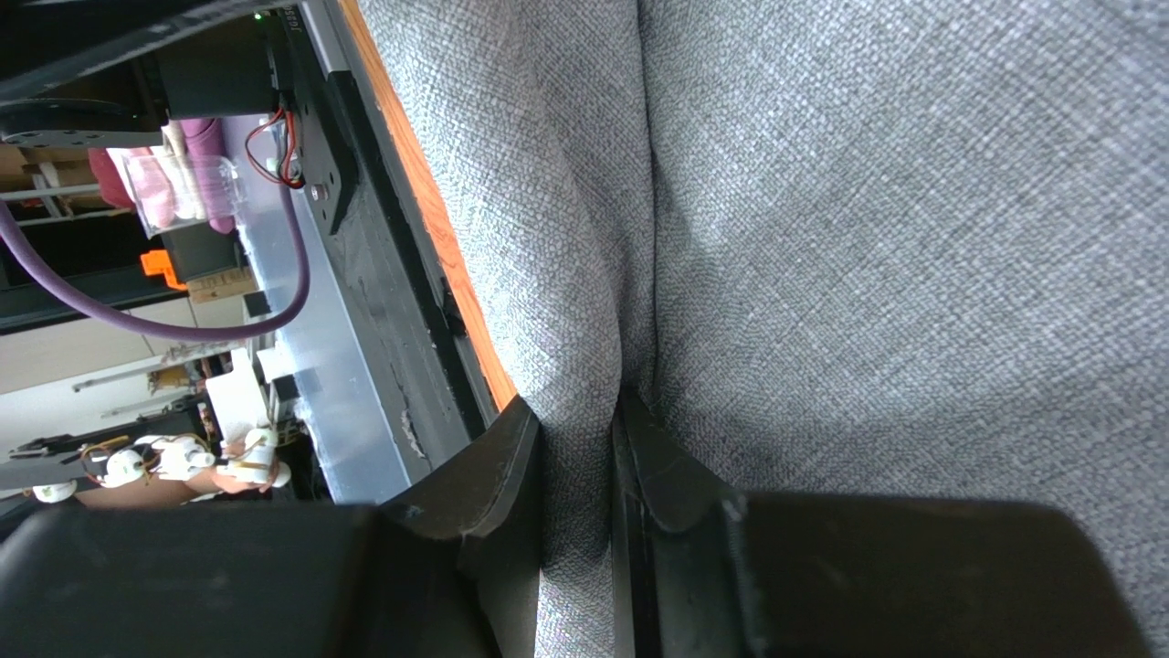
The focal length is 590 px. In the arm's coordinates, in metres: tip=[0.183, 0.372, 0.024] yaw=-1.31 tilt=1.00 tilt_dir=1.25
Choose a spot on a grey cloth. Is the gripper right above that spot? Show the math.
Grey cloth: pixel (805, 204)
Going straight down, the gripper lands at: (613, 379)
Gap right in the picture: about 0.050 m
Gap up in the picture: about 0.054 m
Picture right, in the arm's axes = (cos(yaw), sin(yaw)) = (cos(-1.31), sin(-1.31)) = (0.258, -0.966)
Picture up, in the arm's axes = (-sin(yaw), cos(yaw)) = (0.966, 0.258)
Move = gap right * picture right + gap up * picture up = 0.050 * (0.258, -0.966) + 0.054 * (0.966, 0.258) = (0.065, -0.034) m
Target = tip + move = (0.183, 0.372) + (0.065, -0.034) = (0.248, 0.338) m
Length of the move = sqrt(0.065^2 + (-0.034)^2) = 0.073 m
Lined up (within 0.02 m)? 0.073 >= 0.02, so no
